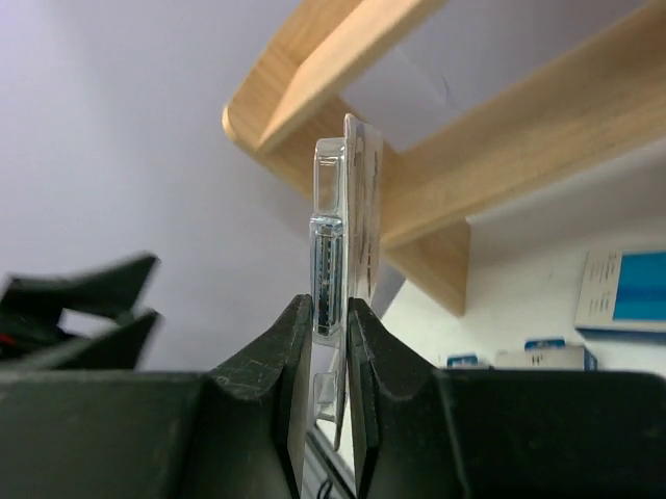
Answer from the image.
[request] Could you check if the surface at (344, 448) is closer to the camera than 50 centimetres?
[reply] No.
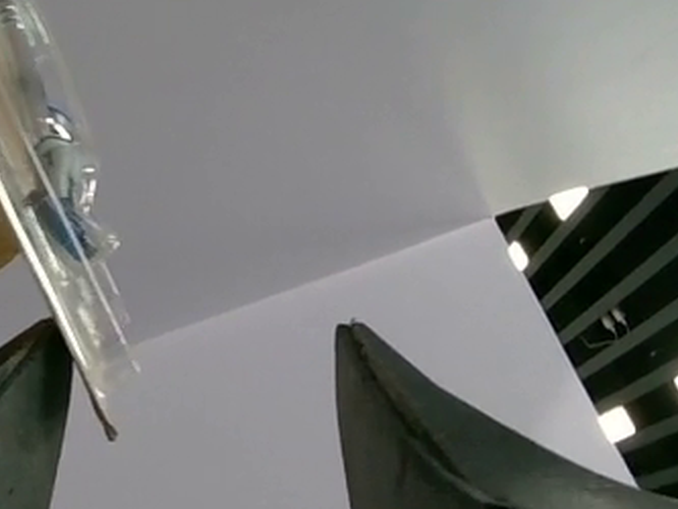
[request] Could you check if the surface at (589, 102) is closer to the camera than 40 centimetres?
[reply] No.
